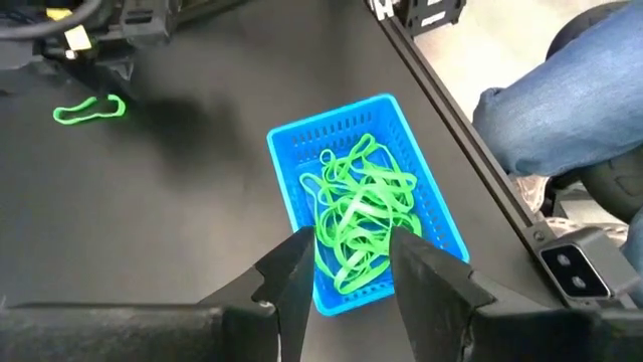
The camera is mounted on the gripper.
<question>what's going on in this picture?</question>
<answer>a gripper is over a dark table with a blue basket full of green bands, another green band lies off to the left, and someone in jeans is at the right edge.</answer>
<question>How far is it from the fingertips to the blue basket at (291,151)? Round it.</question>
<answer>About 20cm.</answer>
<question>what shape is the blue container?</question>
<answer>it's rectangular with slightly rounded corners.</answer>
